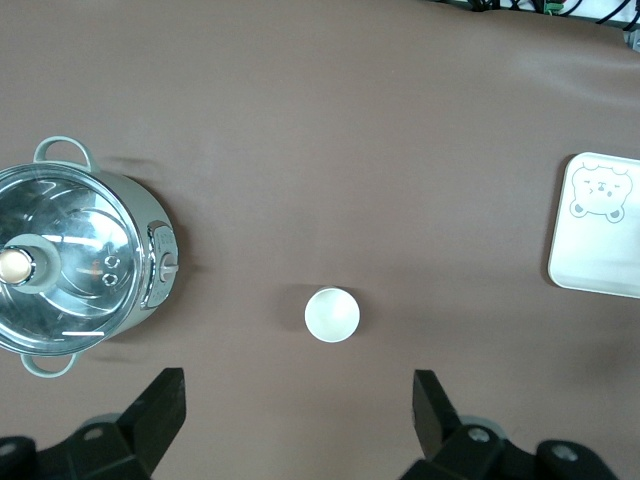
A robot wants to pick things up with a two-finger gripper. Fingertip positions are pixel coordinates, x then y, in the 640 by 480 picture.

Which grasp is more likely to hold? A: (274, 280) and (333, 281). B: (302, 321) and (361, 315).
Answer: B

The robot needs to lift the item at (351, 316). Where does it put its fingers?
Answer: [[301, 317], [360, 303]]

